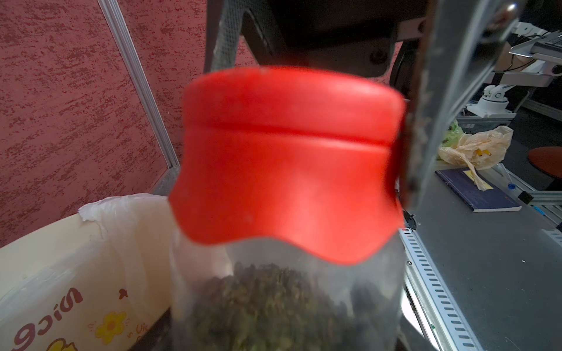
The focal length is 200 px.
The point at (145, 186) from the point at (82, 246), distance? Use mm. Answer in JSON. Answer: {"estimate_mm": 553}
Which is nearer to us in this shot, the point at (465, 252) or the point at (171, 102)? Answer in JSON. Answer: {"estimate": "point at (465, 252)"}
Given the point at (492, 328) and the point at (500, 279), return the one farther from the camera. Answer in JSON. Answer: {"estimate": "point at (500, 279)"}
